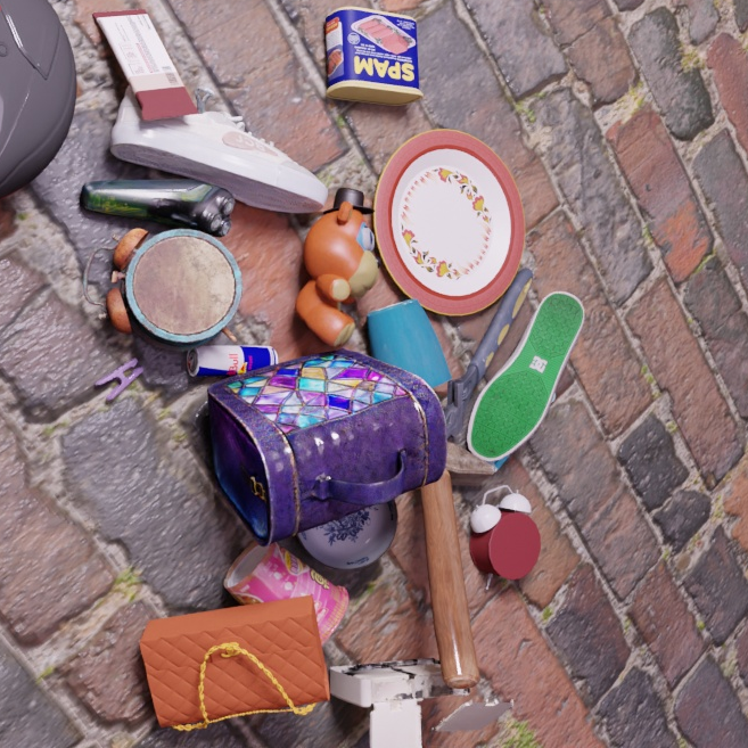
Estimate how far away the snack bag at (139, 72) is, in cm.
104.2
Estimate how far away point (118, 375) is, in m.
1.058
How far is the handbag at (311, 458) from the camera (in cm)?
106.4
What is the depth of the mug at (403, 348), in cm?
123.0
